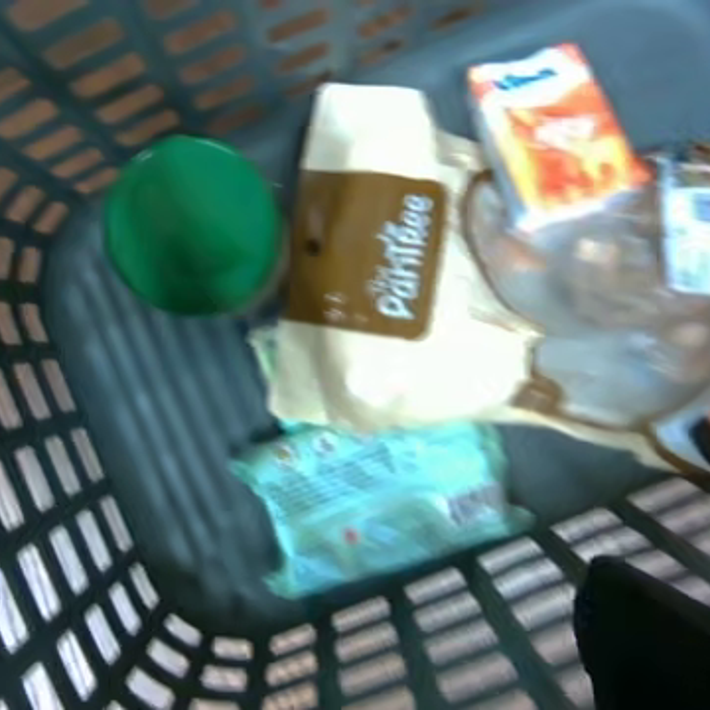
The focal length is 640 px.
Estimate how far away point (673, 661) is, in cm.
7.4
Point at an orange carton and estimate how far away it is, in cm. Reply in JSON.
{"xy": [551, 131], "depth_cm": 28.2}
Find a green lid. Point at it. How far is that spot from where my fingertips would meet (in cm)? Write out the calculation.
Where the fingertips would meet: pixel (274, 584), depth ≈ 9.5 cm
Green lid: pixel (192, 223), depth ≈ 23.6 cm
Ahead = object depth - fingertip depth = 23.6 - 9.5 = 14.1 cm
Right of the fingertips ≈ -3.2 cm
Down from the fingertips ≈ -8.3 cm
Total distance = √(ahead² + right² + down²) = √(14.1² + (-3.2)² + (-8.3)²) = 16.7 cm
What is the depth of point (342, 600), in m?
0.30
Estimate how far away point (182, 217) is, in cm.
23.5
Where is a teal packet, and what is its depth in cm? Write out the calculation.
Location: (375, 499)
Opposite edges: (270, 522), (500, 450)
Span in the image = √((500 - 270)² + (522 - 450)²) = 241 px
Real span ≈ 11.1 cm
Distance = focal length · real span / span in the image = 640 · 11.1 / 241 = 29.5 cm
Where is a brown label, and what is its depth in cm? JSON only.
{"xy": [381, 277], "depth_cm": 27.3}
